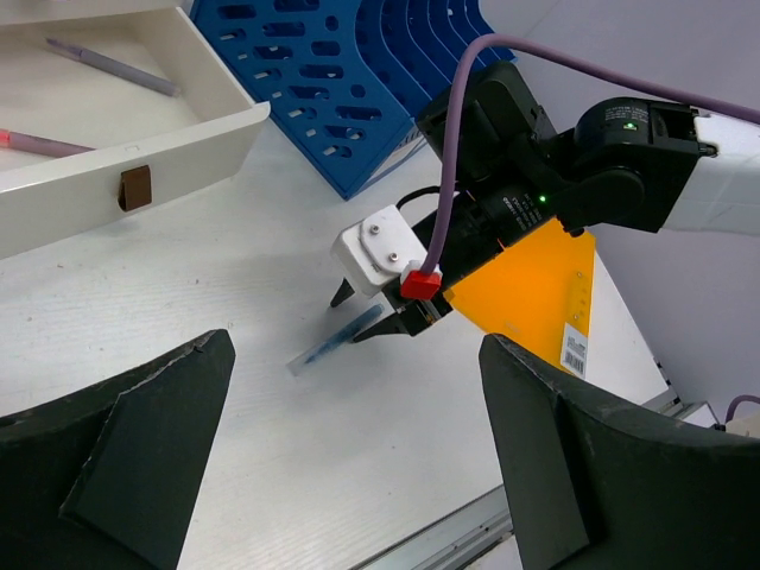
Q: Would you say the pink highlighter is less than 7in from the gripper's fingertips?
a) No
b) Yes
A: a)
